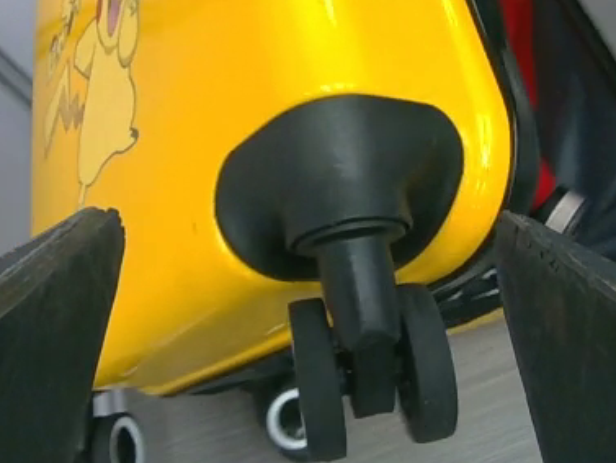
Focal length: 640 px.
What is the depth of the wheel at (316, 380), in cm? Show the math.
True size ≈ 1.5 cm
Endpoints: (295, 382), (341, 378)
Size in pixels = √((341 − 295)² + (382 − 378)²) = 46 px
Distance from the camera = focal length × true size ÷ size in pixels = 640 × 1.5 ÷ 46 = 20.9 cm
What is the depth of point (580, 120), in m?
0.547
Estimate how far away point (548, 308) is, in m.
0.114
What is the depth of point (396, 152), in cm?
20.9
